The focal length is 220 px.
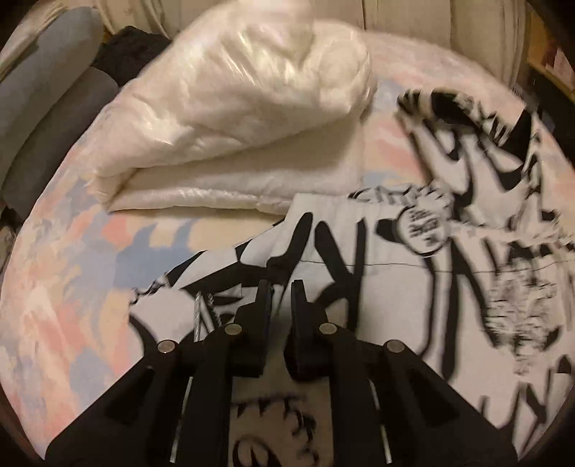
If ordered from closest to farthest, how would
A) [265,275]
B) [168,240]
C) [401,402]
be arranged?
1. [401,402]
2. [265,275]
3. [168,240]

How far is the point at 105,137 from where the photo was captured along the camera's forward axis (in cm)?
14.3

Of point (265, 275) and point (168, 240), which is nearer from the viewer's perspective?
point (265, 275)

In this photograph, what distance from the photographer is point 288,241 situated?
0.465 ft

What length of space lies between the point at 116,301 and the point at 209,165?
154 mm

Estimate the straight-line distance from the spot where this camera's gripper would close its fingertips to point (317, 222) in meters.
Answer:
0.050

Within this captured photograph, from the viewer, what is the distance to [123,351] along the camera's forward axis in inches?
4.96

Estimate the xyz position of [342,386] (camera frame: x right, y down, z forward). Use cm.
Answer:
(1.6, 4.2, 4.7)

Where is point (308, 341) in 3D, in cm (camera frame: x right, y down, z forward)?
(0.8, 3.8, 6.9)

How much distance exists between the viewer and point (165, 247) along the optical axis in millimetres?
181

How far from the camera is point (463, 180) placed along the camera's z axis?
174 mm

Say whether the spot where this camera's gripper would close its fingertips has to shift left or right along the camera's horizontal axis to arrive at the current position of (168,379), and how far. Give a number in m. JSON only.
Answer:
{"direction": "left", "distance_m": 0.034}

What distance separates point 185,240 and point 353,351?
16.7 cm

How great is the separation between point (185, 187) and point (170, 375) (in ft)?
0.550

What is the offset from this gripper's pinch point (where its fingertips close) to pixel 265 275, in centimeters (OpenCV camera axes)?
(-1.1, -0.8, -0.2)

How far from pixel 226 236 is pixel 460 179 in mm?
244

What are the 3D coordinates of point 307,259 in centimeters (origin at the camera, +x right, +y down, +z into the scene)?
(1.4, 1.8, 13.6)

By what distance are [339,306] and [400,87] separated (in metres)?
0.430

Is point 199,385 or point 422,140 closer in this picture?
point 199,385

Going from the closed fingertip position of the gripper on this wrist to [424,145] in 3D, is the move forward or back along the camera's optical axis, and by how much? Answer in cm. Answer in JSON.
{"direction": "forward", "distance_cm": 7.5}

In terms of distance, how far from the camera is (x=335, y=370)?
0.052m

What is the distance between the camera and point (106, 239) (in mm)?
192

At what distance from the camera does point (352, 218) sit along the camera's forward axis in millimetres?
151

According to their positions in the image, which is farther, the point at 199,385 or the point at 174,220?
the point at 174,220

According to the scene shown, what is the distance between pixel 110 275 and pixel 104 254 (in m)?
0.032

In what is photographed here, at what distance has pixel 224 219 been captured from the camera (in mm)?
192

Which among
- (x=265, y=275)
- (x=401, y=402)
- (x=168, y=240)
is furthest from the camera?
(x=168, y=240)
